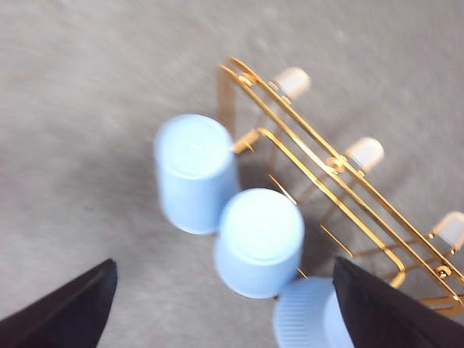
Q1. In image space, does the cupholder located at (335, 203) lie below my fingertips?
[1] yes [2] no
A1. 2

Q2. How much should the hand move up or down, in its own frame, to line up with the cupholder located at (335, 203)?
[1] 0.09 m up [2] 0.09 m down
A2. 2

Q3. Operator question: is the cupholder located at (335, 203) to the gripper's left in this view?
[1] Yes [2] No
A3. 2

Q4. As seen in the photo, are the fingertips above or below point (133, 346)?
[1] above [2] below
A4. 1

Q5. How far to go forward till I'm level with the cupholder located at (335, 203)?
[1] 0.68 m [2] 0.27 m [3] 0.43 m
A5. 2

